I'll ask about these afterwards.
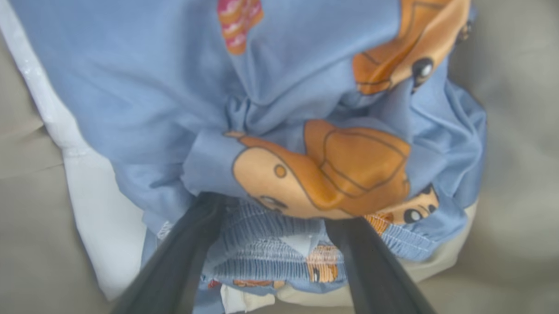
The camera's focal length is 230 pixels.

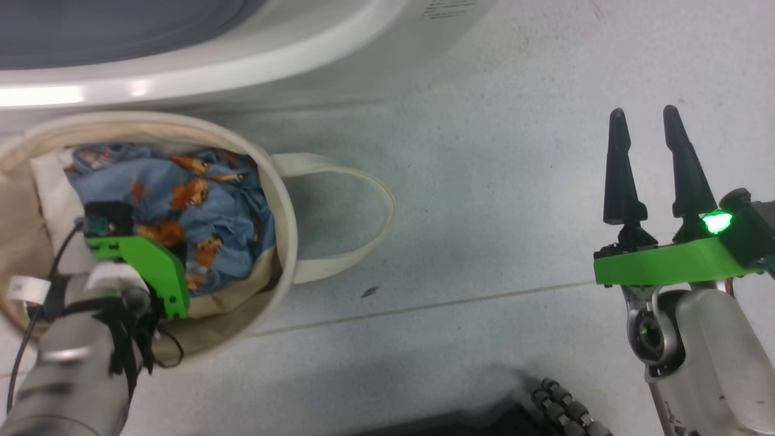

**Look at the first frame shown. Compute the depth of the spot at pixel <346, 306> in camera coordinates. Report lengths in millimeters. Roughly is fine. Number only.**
169

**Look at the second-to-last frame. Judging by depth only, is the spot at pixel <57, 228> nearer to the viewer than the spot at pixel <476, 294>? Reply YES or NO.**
NO

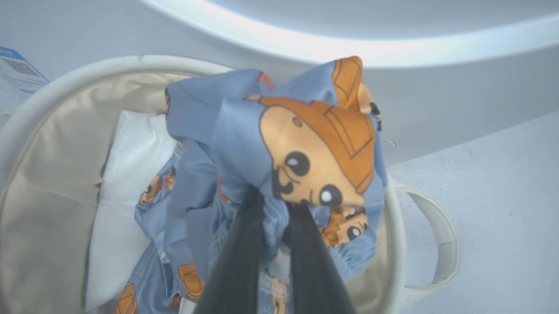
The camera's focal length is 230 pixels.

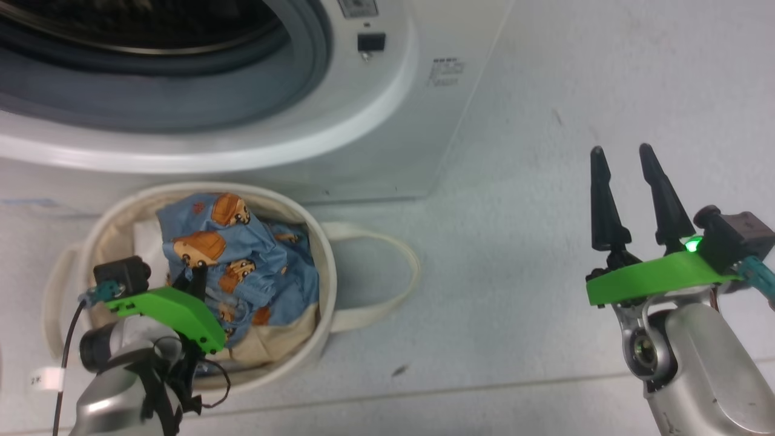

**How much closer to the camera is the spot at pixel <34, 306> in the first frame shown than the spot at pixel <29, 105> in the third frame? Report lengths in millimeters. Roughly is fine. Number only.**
21

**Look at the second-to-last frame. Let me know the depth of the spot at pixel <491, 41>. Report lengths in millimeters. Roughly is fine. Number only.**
162

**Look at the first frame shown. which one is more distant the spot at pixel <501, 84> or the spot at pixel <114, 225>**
spot at pixel <114, 225>

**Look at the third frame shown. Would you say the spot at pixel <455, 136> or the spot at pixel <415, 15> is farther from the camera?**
spot at pixel <455, 136>

